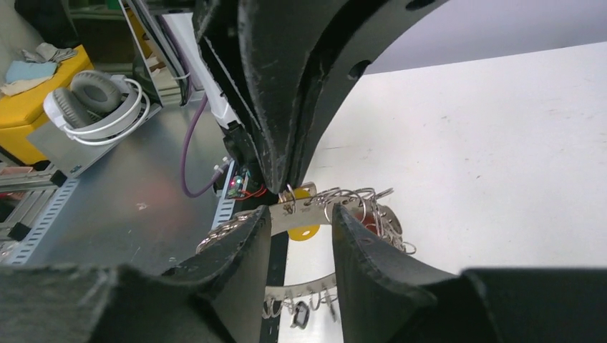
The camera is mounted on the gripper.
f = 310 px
The spot at x=493, y=83 is how far from the camera in centimeters? Just the number.
=> 55.8
Please tell me the depth of the spot at x=510, y=177 as seen from the camera. Report lengths in centimeters. Just the number.
=> 42.8
Kindly provide the distance between the spot at x=490, y=111 and the spot at x=124, y=146. Report lengths in centimeters. Just the number.
=> 72.3
Determine the distance from the spot at x=76, y=96 to the spot at x=493, y=83. Report lengths in centimeters. Just the number.
=> 87.7
how far apart the spot at x=510, y=177 and the spot at x=25, y=79
Report lengths in centimeters. Just the number.
=> 277.2
I need to know: is the spot at x=76, y=96 nearer the camera than the spot at x=490, y=111 is? (Y/N)
=> N
